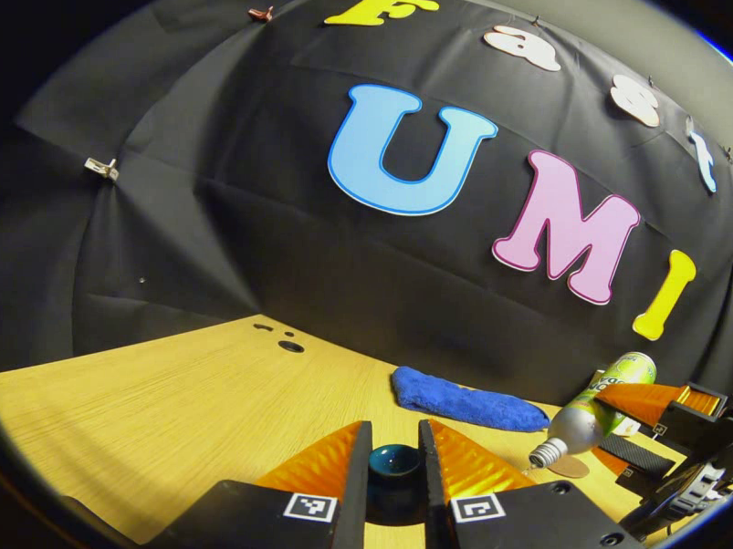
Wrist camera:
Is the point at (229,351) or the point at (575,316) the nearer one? The point at (229,351).
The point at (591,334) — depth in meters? 0.555 m.
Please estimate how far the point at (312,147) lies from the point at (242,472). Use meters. 0.648 m.
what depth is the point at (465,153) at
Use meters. 0.561 m.
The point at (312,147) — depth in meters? 0.583 m.
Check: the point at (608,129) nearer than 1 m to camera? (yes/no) Yes.
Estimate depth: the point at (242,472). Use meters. 0.173 m.
